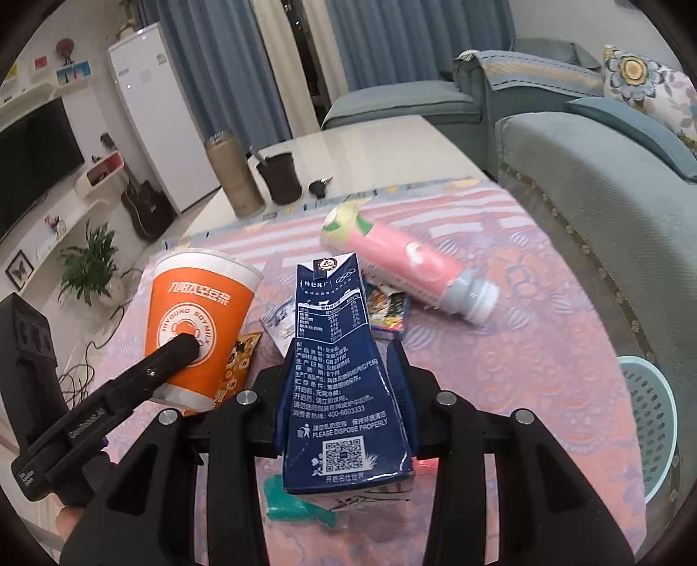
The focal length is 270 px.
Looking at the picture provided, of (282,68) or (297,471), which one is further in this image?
(282,68)

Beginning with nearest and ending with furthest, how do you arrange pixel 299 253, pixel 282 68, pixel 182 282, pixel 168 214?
pixel 182 282 < pixel 299 253 < pixel 282 68 < pixel 168 214

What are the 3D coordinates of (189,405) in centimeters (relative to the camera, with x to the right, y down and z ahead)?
(-10.1, 7.9, 13.5)

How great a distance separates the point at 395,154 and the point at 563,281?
1.604ft

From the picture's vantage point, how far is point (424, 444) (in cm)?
6.2

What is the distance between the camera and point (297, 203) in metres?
0.506

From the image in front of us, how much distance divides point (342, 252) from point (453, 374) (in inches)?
5.70

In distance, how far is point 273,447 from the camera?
6.3 cm

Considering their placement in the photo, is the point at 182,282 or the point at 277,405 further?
the point at 182,282

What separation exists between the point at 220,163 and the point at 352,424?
0.512 meters

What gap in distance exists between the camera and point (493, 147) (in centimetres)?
94.8

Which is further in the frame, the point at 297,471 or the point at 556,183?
the point at 556,183

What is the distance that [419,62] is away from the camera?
1506 mm

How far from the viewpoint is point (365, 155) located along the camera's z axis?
0.624 m

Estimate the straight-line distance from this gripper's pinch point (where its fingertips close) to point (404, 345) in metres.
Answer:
0.119

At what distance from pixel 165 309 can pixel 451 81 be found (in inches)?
72.92

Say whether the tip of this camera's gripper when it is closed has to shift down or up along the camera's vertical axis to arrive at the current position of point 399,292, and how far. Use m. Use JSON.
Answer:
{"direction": "up", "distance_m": 0.027}

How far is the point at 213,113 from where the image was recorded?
1.739m

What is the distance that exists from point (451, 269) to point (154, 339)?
0.756ft

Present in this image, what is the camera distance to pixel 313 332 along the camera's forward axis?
0.360 feet

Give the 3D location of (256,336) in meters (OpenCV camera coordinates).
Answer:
(-0.100, 0.059, 0.277)

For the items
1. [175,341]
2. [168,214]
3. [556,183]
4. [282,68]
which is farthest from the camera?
[168,214]

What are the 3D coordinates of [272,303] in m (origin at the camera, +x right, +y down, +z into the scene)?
(-0.092, 0.025, 0.313)

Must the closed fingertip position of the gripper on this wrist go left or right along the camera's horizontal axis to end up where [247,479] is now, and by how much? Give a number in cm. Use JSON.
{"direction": "left", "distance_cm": 2.5}

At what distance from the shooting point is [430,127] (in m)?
0.723

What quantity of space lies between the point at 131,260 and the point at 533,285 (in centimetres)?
226.2

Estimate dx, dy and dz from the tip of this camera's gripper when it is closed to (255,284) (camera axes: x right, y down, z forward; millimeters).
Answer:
(-73, -35, 67)
